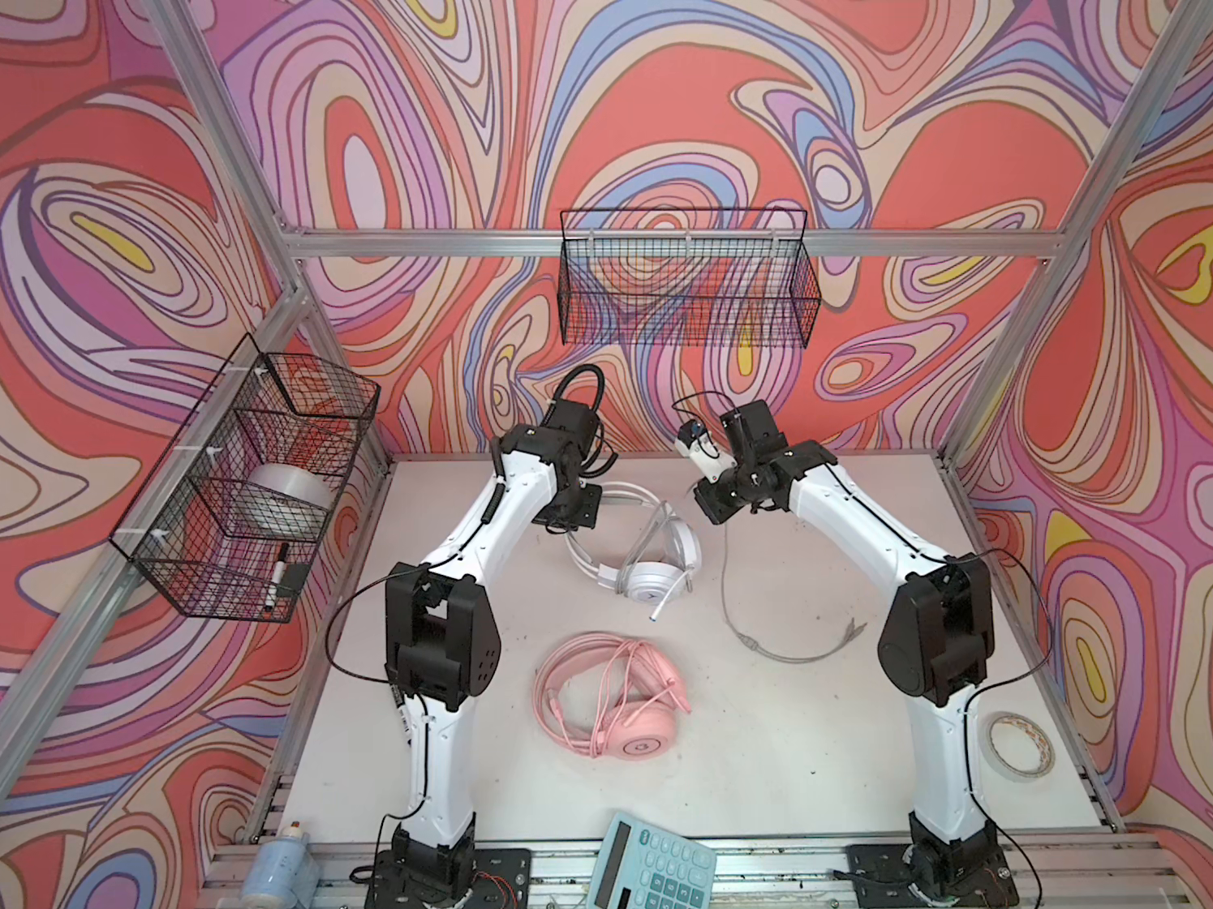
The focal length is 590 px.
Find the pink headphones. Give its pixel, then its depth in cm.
(652, 697), 77.3 cm
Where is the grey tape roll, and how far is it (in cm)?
(275, 499), 71.4 cm
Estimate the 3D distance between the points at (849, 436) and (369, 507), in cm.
101.4
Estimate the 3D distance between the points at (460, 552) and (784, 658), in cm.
58.9
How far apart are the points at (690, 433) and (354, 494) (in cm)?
71.7
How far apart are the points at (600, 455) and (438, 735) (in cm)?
40.2
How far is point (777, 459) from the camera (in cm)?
69.8
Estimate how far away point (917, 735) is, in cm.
63.4
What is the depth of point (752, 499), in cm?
80.6
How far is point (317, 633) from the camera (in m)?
1.023
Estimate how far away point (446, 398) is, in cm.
117.1
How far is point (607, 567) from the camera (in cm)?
87.4
